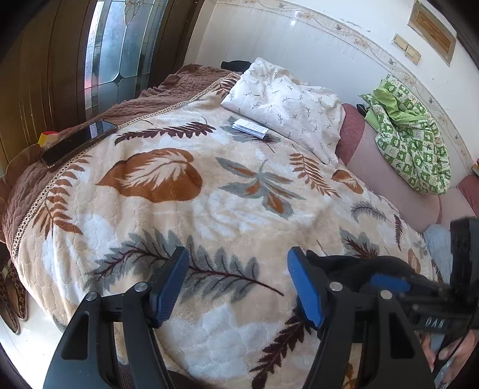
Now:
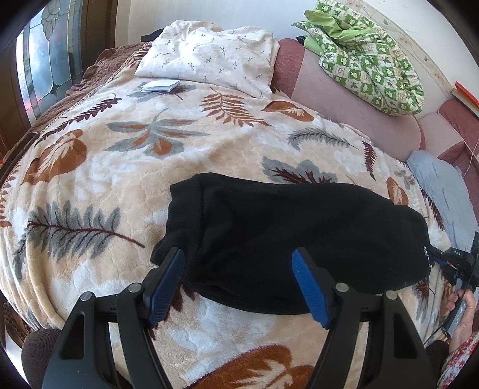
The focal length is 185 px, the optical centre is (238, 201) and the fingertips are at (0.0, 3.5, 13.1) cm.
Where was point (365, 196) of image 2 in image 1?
[400, 266]
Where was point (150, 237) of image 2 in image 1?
[288, 287]
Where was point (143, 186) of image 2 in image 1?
[279, 242]
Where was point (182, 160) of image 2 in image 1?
[300, 224]
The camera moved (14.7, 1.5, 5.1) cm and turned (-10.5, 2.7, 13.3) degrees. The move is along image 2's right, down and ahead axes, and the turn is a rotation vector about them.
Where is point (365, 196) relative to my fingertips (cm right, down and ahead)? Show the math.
Same point in image 1: (400, 266)
Lens distortion: too large to triangulate
Depth ≈ 23.1 cm
Right of the camera ≈ 19.2 cm
Down from the camera ≈ -0.7 cm
Offset = (right, down, depth) − fingertips = (19.2, -0.7, 23.1) − (0.0, 3.5, 13.1) = (19.2, -4.2, 10.0) cm
Is that point where the fingertips would close? no
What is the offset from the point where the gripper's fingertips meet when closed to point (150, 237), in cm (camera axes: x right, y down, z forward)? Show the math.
Same point in image 1: (288, 287)
Lens distortion: too large to triangulate
Depth ≈ 15.7 cm
Right of the camera ≈ -8.3 cm
Down from the camera ≈ 3.4 cm
Offset = (right, down, depth) − fingertips = (-8.3, 3.4, 15.7) − (0.0, 3.5, 13.1) = (-8.3, -0.1, 2.6) cm
Is that point where the fingertips would close? no
